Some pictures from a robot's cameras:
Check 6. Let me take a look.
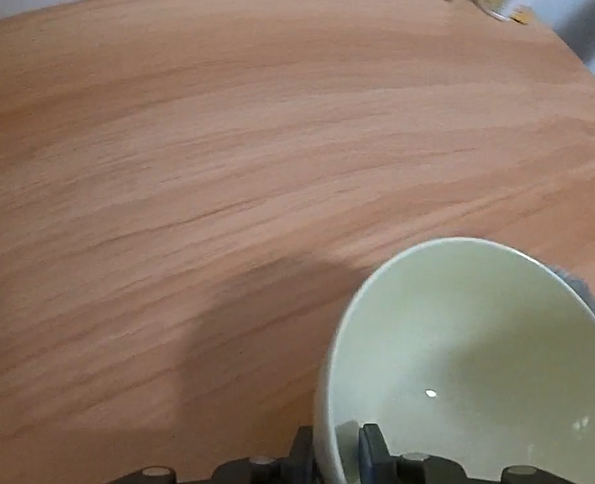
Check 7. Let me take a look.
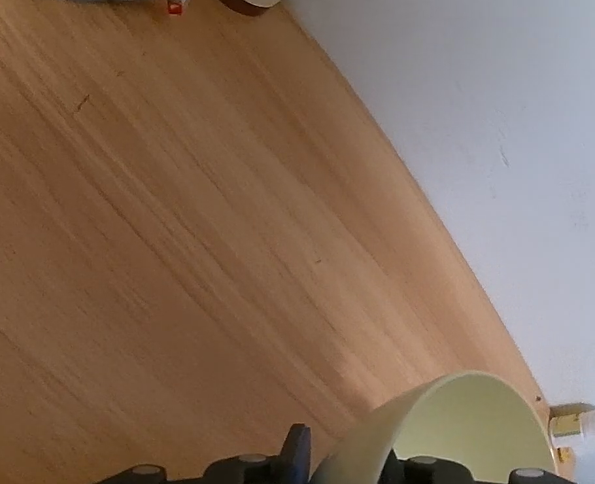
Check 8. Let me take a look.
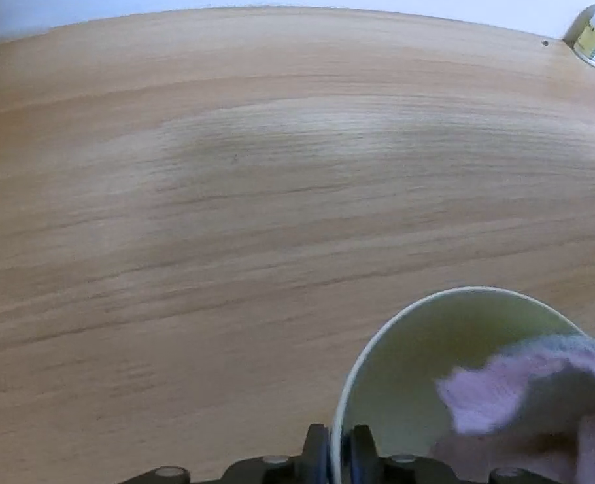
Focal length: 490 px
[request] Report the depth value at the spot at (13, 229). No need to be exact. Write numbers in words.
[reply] twenty-two centimetres
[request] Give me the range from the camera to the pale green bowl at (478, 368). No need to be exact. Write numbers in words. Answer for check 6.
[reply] eighteen centimetres
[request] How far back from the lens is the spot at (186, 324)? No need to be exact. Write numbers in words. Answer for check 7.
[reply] twenty-three centimetres
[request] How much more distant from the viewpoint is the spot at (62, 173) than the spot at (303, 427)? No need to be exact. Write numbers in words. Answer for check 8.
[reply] five centimetres
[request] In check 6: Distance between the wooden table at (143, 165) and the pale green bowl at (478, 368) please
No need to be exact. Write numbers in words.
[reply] seventeen centimetres
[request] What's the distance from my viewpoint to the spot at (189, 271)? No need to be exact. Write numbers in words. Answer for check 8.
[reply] twenty-two centimetres
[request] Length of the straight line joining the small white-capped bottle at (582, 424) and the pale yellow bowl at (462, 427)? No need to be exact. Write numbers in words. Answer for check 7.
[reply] forty-three centimetres
